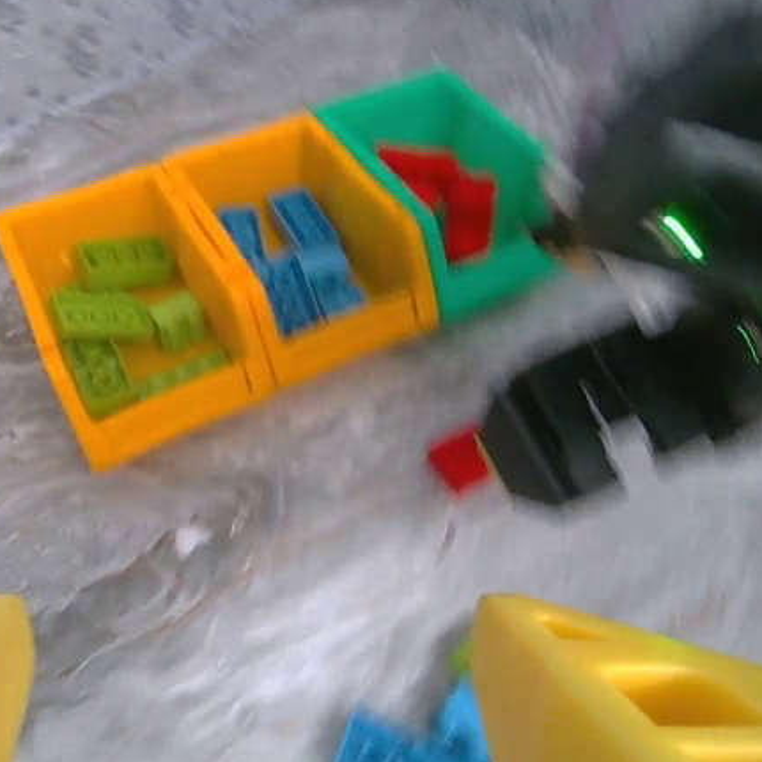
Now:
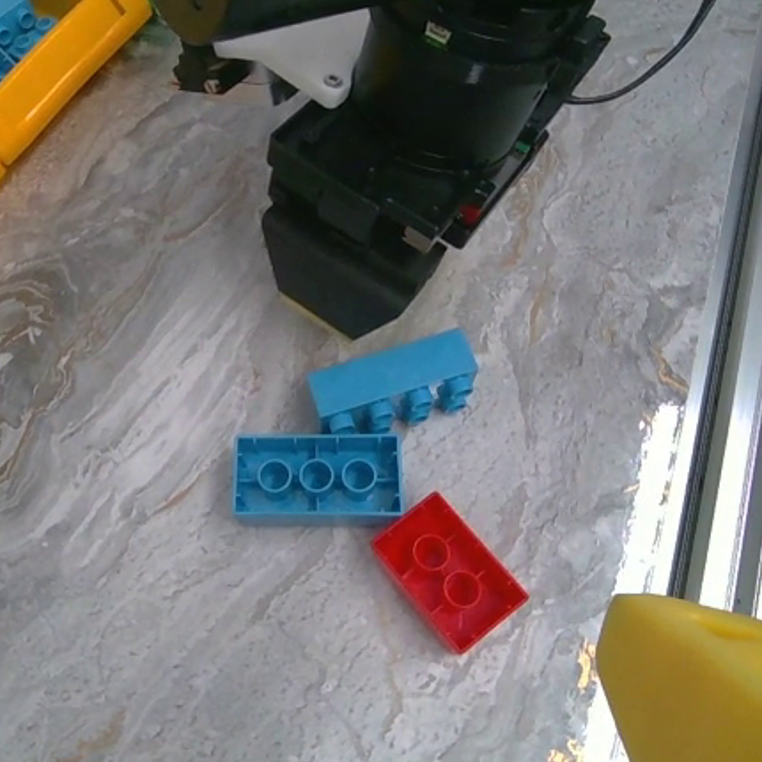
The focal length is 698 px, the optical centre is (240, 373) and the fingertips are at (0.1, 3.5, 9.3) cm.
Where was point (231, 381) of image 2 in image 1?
[365, 659]
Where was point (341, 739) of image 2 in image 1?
out of view
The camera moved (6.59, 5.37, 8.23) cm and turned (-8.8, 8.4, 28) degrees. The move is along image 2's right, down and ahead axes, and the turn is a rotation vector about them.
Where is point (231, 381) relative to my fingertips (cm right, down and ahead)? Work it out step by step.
Match in image 1: (365, 659)
Lens distortion: small
With the camera's turn undone = (365, 659) rotated by (8.8, -8.4, -28) degrees = (348, 478)
Shift in x = 348 − 231 = 117 px
Pixels from centre = 348 − 240 = 108 px
Depth = (focal length × move right − pixels from centre × move ahead) / shift = (698 × 6.59 − 108 × 8.23) / 117 = (4599.82 − 888.84) / 117 = 3710.98 / 117 = 31.7 cm
Right of the camera = (x − centre x) × depth / focal length = (231 − 240) × 31.7 / 698 = -0.4 cm
Down from the camera = (y − centre y) × depth / focal length = (381 − 373) × 31.7 / 698 = 0.4 cm
From the fingertips = (right, down, depth) − fingertips = (-0.4, 0.4, 31.7) − (0.1, 3.5, 9.3) = (-0.5, -3.1, 22.4) cm
Would closing now pinch that exact spot? no
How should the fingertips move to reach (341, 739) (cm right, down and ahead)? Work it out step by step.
Match in image 1: out of view, so can't triangulate
Depth by eye ≈ 24.7 cm
Right of the camera ≈ 3.6 cm
Down from the camera ≈ 13.1 cm
From the fingertips = (right, down, depth) − fingertips = (3.6, 13.1, 24.7) − (0.1, 3.5, 9.3) = (3.5, 9.6, 15.4) cm
Would closing now pinch that exact spot? no
